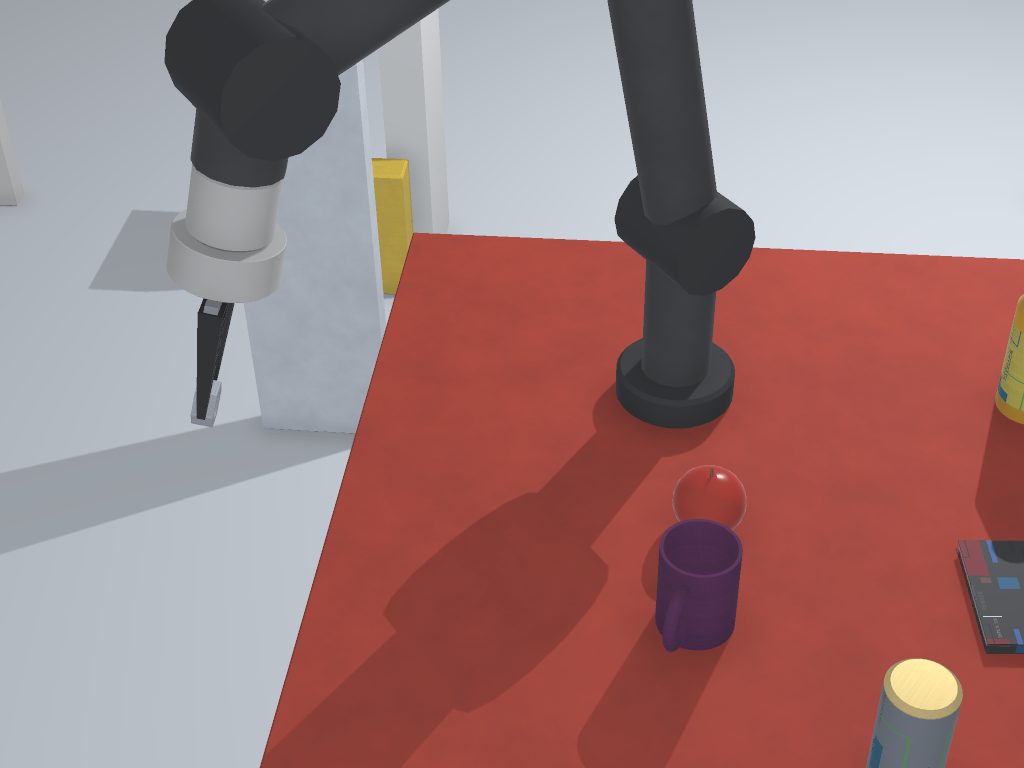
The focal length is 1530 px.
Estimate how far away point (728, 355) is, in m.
1.501
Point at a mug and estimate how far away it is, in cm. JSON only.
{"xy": [696, 597], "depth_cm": 120.9}
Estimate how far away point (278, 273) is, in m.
1.116
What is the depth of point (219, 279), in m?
1.084
